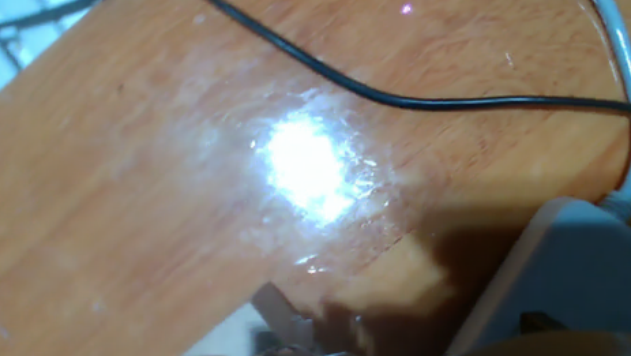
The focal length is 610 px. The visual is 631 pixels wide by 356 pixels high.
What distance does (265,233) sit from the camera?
267 millimetres

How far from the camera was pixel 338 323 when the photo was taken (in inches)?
10.37

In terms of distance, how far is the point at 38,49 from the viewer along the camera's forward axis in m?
0.279

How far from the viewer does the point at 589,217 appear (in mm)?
226

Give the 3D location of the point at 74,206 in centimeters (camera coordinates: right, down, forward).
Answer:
(-10.7, 1.3, 27.3)

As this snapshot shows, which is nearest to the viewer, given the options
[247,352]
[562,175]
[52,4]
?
[247,352]

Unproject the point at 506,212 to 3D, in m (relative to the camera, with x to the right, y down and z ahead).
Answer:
(0.080, 0.014, 0.261)

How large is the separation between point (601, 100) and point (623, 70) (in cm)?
2.0

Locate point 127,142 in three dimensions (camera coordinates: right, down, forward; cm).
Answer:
(-8.3, -1.6, 27.3)

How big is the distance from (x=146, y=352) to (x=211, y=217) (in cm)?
6.6

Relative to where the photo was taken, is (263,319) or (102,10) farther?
(102,10)

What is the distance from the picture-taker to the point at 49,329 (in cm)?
27.2

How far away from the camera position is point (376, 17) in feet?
0.879

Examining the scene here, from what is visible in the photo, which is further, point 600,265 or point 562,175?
point 562,175

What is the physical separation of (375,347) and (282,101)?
11.3 cm

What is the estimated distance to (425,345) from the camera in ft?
0.854

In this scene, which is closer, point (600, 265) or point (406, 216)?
point (600, 265)

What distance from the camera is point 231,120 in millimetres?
270

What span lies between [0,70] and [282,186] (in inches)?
5.49

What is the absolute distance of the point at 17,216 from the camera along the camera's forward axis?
0.275m

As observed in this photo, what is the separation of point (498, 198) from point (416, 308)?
5.8 cm

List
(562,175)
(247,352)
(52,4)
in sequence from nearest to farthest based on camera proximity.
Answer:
(247,352) < (562,175) < (52,4)

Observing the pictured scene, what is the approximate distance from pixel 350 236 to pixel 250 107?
0.072 meters
